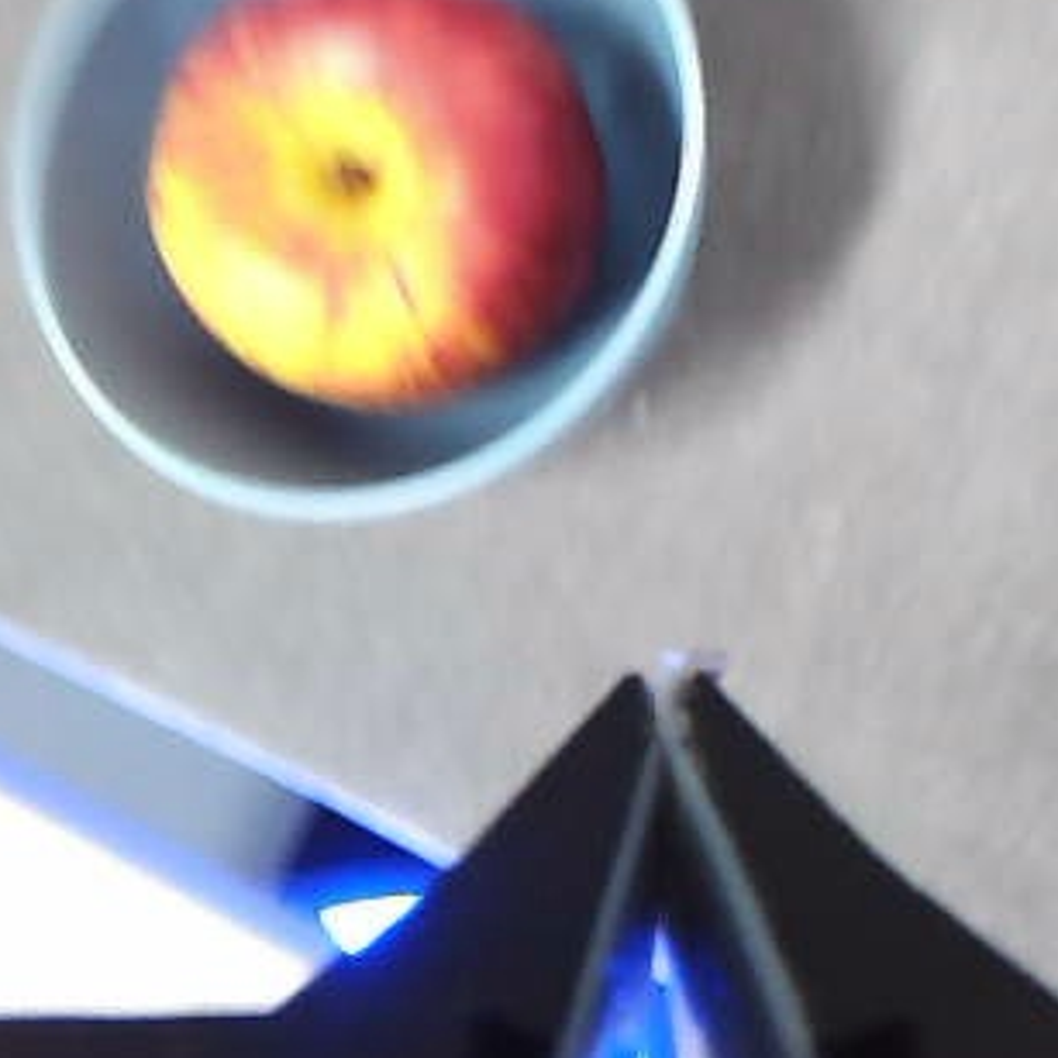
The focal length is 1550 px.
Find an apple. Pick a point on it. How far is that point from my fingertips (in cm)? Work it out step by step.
Where the fingertips would meet: at (670, 711), depth ≈ 13.4 cm
Apple: at (373, 174), depth ≈ 25.7 cm
Ahead = object depth − fingertip depth = 25.7 − 13.4 = 12.3 cm
Right of the fingertips ≈ -4.9 cm
Down from the fingertips ≈ -6.5 cm
Distance = √(ahead² + right² + down²) = √(12.3² + (-4.9)² + (-6.5)²) = 14.7 cm
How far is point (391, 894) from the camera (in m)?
0.299
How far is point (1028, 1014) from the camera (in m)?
0.080
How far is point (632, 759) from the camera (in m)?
0.111
